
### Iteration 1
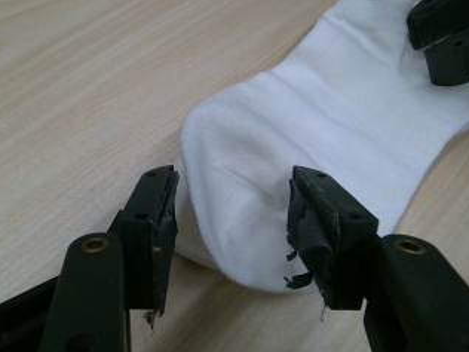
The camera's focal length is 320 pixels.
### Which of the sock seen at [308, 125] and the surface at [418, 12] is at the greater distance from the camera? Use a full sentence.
Between the surface at [418, 12] and the sock seen at [308, 125], the one that lies farther from the camera is the surface at [418, 12].

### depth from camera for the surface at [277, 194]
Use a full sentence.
From the lens, the surface at [277, 194] is about 0.109 m away.

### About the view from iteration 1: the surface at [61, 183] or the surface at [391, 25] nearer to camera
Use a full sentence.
Depth-wise, of the surface at [61, 183] and the surface at [391, 25], the nearer is the surface at [61, 183].


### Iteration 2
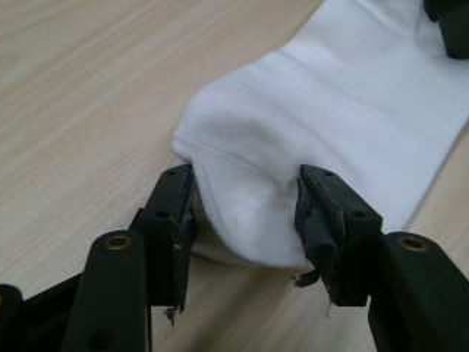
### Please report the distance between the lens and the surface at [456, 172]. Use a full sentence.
The distance between the camera and the surface at [456, 172] comes out to 0.132 m.

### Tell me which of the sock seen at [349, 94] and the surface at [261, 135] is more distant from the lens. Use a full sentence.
Between the sock seen at [349, 94] and the surface at [261, 135], the object deeper in the scene is the sock seen at [349, 94].

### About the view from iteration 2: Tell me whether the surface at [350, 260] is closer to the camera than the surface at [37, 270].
Yes

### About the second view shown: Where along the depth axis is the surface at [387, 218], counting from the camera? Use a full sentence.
The surface at [387, 218] is at a depth of 0.103 m.

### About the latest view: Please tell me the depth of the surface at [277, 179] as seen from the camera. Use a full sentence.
Along the camera's viewing axis, the surface at [277, 179] is 0.102 m out.

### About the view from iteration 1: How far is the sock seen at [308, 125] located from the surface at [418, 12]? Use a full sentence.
The sock seen at [308, 125] and the surface at [418, 12] are 0.094 m apart.

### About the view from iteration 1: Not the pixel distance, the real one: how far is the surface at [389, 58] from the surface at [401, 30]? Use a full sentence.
Taking depth into account, the surface at [389, 58] and the surface at [401, 30] are 0.020 m apart.

